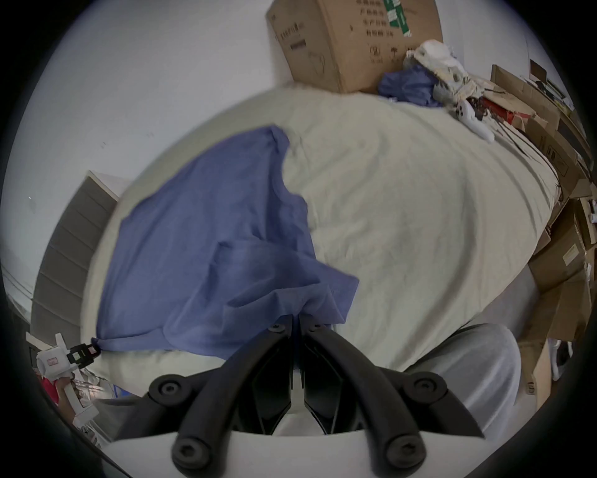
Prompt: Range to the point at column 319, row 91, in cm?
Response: 48.3cm

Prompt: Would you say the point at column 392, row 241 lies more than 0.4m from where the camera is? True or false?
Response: False

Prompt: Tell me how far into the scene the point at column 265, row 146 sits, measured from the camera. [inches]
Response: 12.0in

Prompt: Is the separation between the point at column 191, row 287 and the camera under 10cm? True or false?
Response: False

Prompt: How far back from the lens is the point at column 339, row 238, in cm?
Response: 18.1cm

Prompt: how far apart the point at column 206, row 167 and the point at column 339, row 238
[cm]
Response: 33.6cm

